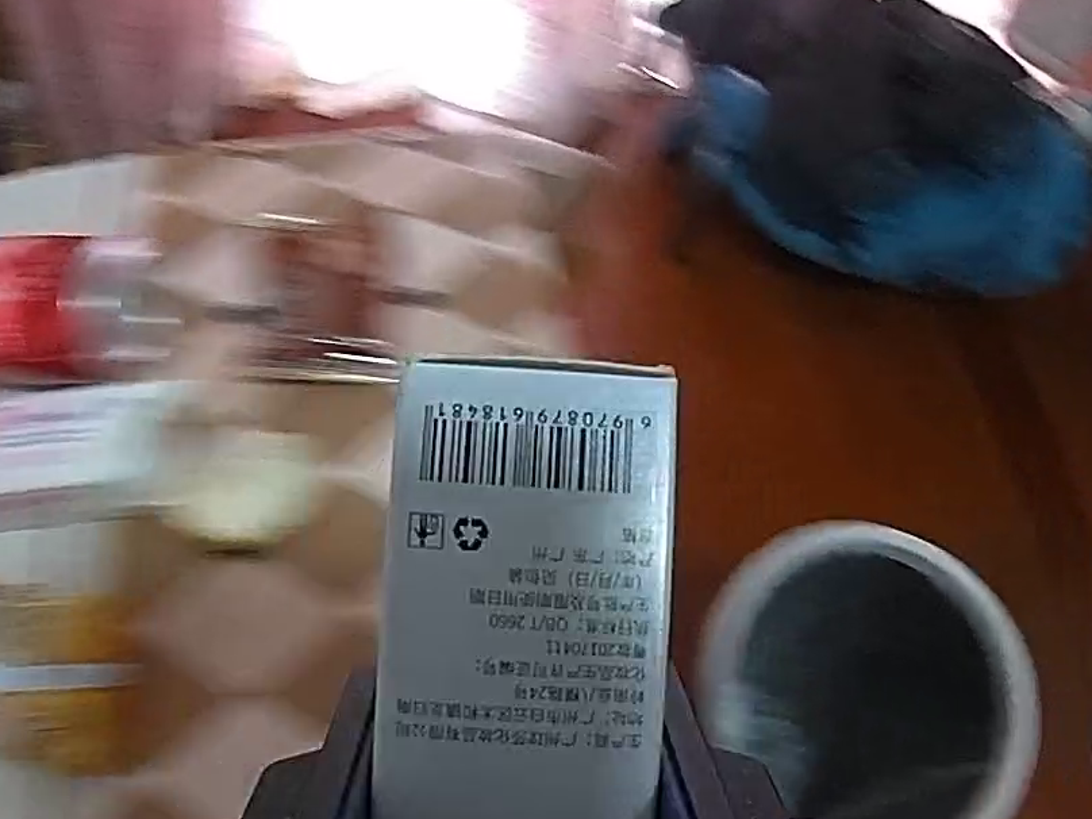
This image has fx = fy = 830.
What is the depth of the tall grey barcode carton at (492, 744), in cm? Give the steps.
Physical size ≈ 3.3 cm
Edge pixels: (373, 737), (660, 755)
Size in the image = √((660 − 373)² + (755 − 737)²) = 288 px
Distance = focal length × physical size / size in the image = 830 × 3.3 / 288 = 9.5 cm
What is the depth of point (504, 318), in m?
0.39
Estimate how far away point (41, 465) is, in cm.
29.1
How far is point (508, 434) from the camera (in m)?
0.09
